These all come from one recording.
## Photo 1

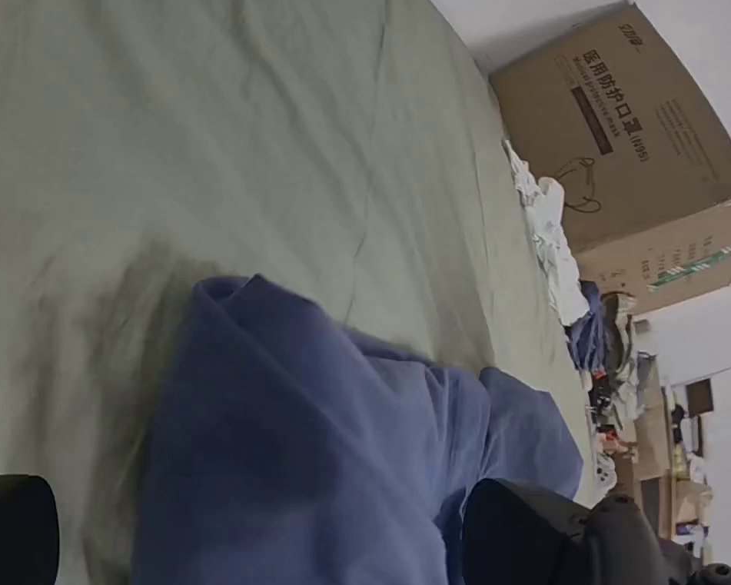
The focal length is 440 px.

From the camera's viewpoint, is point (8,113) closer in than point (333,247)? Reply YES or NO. YES
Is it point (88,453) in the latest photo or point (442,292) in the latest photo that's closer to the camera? point (88,453) in the latest photo
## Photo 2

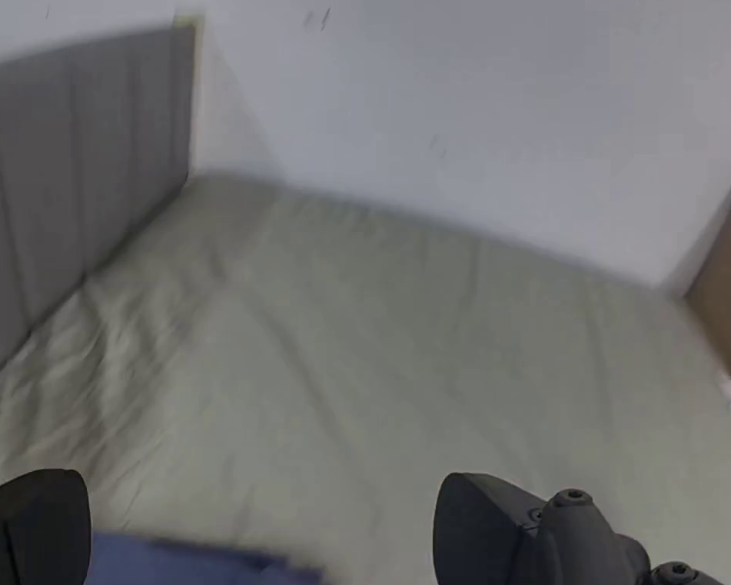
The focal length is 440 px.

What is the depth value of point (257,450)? 18.0 inches
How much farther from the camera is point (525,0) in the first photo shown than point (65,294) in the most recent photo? 14.7 inches
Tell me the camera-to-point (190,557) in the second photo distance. 13.2 inches
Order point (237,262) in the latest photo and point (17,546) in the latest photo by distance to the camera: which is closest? point (17,546) in the latest photo
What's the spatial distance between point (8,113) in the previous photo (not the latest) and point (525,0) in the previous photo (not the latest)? 46.9 inches
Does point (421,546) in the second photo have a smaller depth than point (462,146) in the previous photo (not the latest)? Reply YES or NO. YES
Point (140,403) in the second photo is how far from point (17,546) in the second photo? 17.7 inches
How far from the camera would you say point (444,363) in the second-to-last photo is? 13.1 inches
